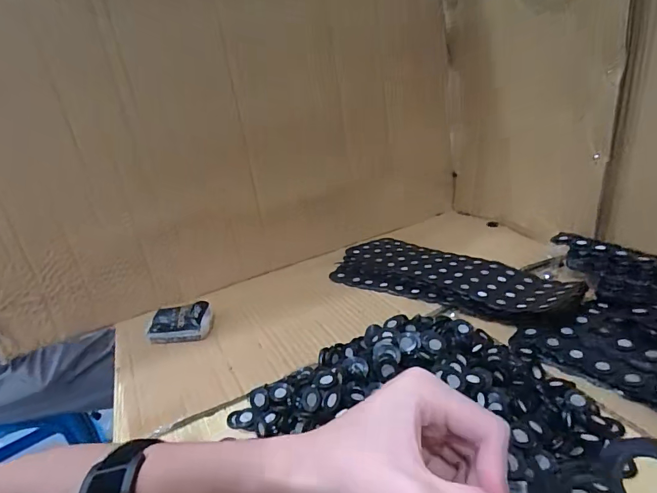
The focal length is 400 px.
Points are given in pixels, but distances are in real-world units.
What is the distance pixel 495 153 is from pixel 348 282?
366mm

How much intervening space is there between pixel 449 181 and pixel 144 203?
516mm

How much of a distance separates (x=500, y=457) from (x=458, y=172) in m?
0.61

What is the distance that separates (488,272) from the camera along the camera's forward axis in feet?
1.68

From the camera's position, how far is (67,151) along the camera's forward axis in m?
0.49

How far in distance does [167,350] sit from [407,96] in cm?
53.1

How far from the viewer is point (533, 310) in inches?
16.87

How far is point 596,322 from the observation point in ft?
1.30

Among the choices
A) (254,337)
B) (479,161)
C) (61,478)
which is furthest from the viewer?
(479,161)

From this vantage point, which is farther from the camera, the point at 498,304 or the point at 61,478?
the point at 498,304

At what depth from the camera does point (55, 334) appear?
1.605ft

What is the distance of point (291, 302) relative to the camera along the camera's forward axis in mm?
524

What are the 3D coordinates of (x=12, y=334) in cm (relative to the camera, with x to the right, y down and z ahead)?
(-36.9, 10.2, 47.1)

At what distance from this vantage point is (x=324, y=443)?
206 mm

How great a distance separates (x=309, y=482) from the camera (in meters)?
0.19

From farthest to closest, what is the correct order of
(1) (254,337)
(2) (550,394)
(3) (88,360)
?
(3) (88,360)
(1) (254,337)
(2) (550,394)

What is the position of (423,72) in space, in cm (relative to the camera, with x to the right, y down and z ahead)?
(15.1, -27.8, 64.3)

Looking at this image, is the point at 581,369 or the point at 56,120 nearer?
the point at 581,369

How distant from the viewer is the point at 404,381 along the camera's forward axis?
212 millimetres

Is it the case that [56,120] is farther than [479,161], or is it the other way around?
[479,161]

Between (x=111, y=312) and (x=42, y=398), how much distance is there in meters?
0.40

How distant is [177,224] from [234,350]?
0.661ft

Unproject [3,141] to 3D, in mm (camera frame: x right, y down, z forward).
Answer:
(-397, -128, 493)
